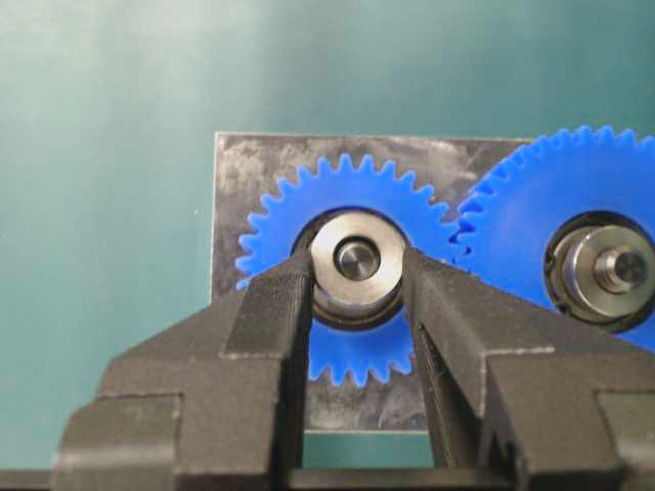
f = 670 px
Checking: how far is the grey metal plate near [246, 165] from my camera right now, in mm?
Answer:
226
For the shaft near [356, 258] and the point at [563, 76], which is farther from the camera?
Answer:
point at [563, 76]
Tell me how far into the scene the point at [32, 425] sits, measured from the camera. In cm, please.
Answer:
23.8
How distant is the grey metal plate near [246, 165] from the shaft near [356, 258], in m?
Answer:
0.067
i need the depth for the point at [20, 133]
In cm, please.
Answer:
25.2
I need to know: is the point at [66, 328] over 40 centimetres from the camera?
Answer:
No
